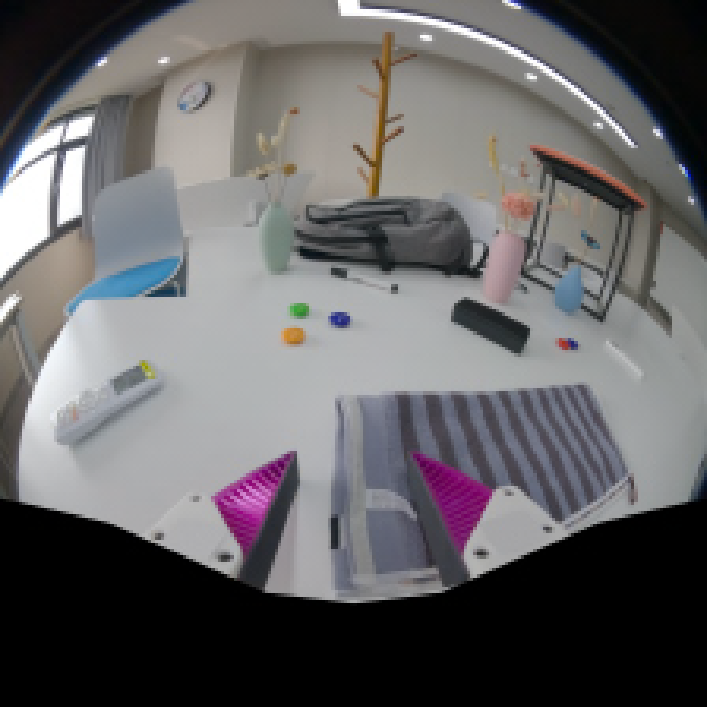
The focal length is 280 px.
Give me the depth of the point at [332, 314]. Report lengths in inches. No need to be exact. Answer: Maybe 15 inches.
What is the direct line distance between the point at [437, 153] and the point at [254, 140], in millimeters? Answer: I get 1766 millimeters.
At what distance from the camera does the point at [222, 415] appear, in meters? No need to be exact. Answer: 0.23 meters or so.
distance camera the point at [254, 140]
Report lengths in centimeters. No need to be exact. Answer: 192 centimeters.
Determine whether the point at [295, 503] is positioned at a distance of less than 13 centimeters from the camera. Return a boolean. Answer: False
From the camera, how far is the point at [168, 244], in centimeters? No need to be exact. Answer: Maybe 80 centimeters.
